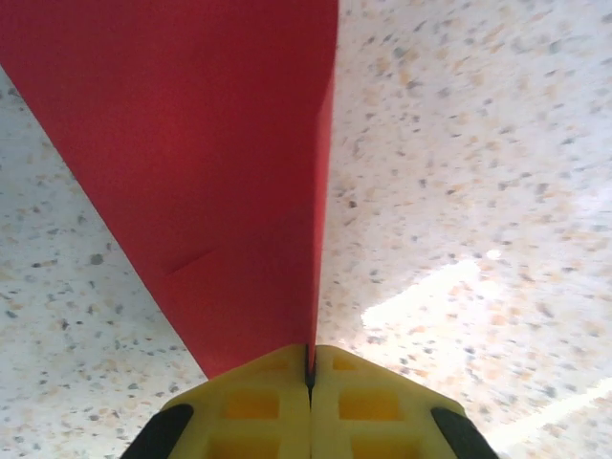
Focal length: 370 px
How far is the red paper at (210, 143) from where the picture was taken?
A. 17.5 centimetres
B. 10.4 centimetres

B.

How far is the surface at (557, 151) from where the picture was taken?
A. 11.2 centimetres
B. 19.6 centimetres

A.

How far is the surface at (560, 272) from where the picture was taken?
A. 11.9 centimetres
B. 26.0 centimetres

A.

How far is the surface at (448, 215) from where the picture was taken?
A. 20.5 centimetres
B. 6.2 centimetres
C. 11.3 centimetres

C.

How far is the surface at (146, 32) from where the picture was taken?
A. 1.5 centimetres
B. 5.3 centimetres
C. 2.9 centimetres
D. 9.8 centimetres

D.

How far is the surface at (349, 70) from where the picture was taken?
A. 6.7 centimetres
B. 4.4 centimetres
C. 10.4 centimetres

C.

